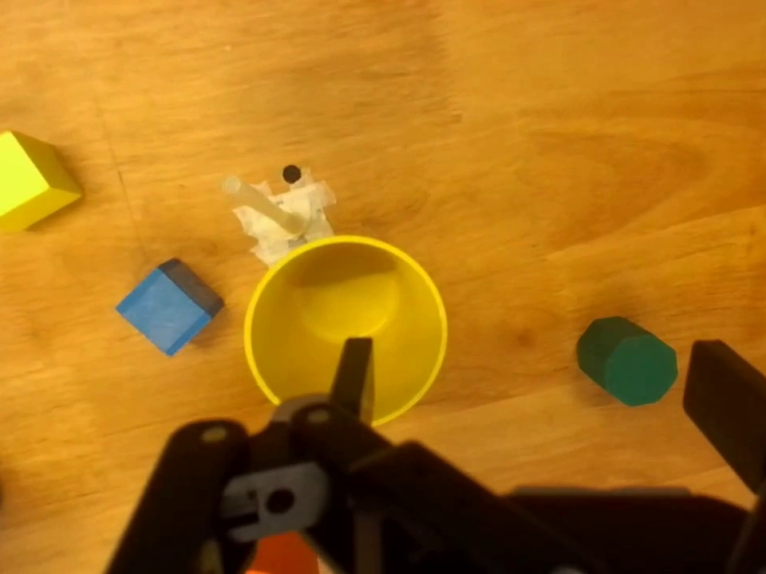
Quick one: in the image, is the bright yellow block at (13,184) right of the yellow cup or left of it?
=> Left
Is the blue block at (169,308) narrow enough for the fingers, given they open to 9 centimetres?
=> Yes
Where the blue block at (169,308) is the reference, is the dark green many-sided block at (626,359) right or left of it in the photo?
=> Right
